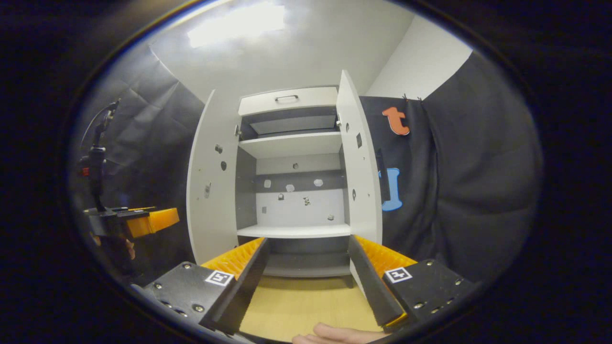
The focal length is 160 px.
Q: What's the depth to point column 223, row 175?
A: Point column 223, row 175 appears at a camera distance of 513 mm.
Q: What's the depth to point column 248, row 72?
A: Point column 248, row 72 appears at a camera distance of 1489 mm.
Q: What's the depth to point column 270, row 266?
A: Point column 270, row 266 appears at a camera distance of 626 mm.
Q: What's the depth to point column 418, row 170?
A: Point column 418, row 170 appears at a camera distance of 860 mm.
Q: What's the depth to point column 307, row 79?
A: Point column 307, row 79 appears at a camera distance of 1818 mm.
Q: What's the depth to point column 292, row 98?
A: Point column 292, row 98 appears at a camera distance of 663 mm.
